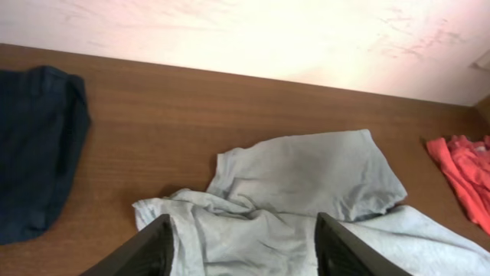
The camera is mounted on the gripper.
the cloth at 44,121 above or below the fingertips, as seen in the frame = above
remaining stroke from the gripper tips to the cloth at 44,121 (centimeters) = 22
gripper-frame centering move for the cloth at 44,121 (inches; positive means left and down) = [+10, +2]
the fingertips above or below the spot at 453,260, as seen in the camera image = above
